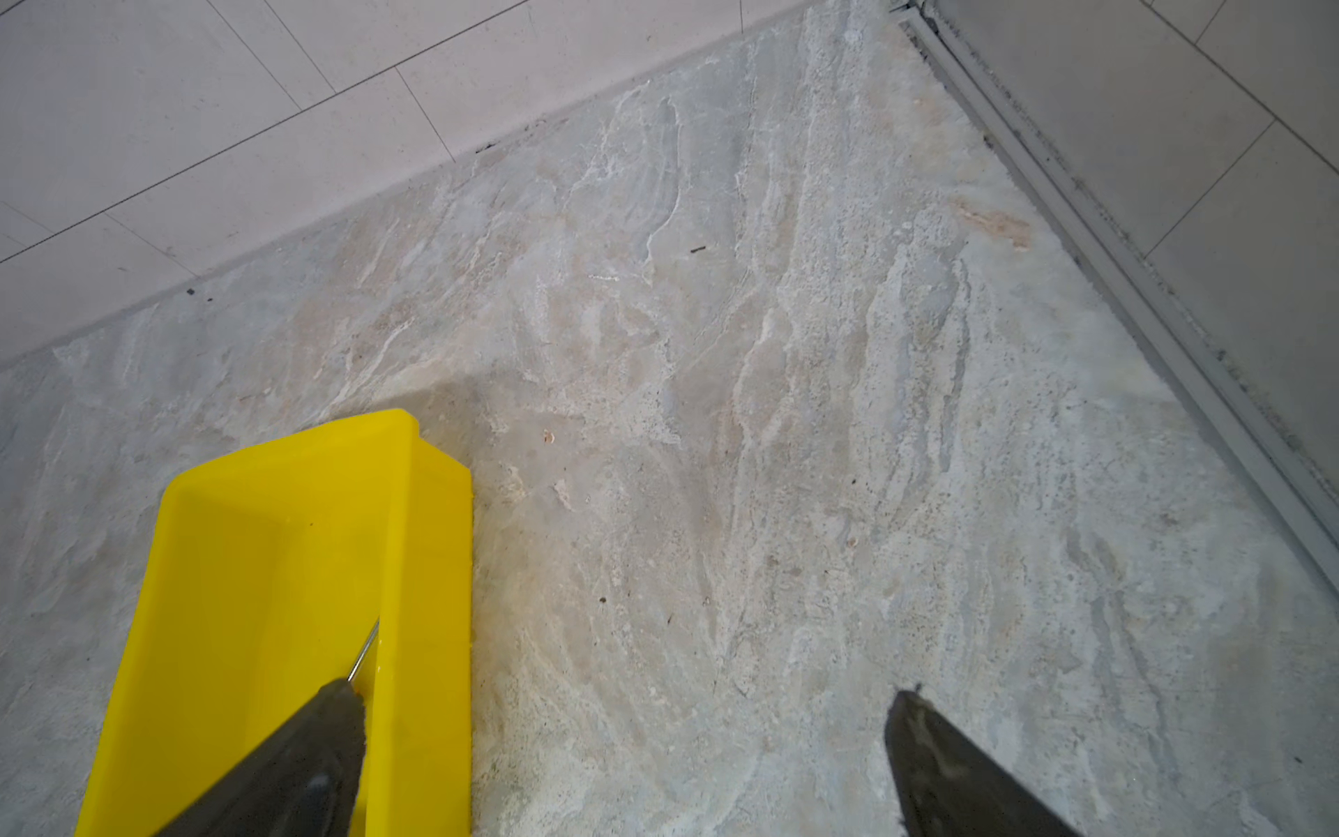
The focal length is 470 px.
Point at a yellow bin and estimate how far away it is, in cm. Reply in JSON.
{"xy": [314, 533], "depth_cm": 34.8}
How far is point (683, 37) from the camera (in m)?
0.433
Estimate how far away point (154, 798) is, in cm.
25.6
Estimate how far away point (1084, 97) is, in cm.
31.9
